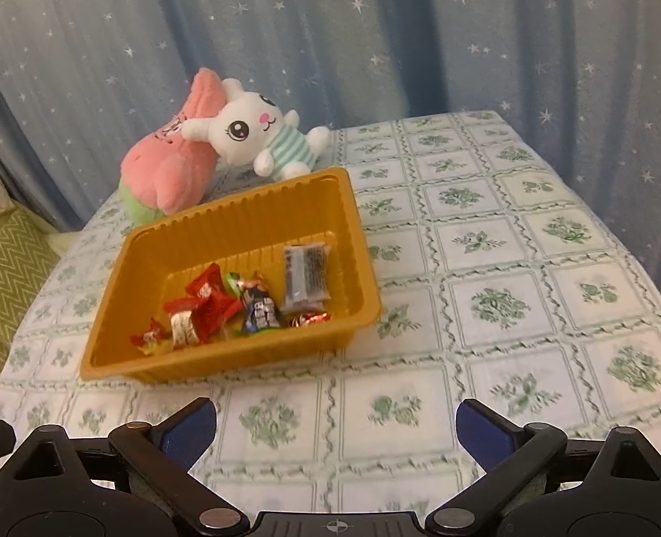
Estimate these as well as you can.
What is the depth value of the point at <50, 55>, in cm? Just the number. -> 79.4
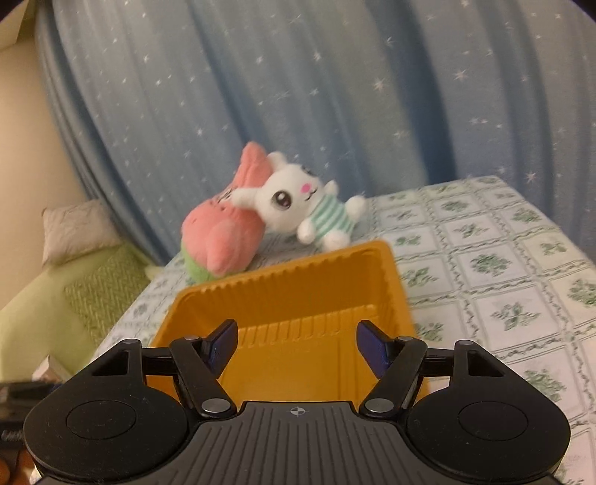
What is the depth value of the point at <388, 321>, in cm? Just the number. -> 23.3
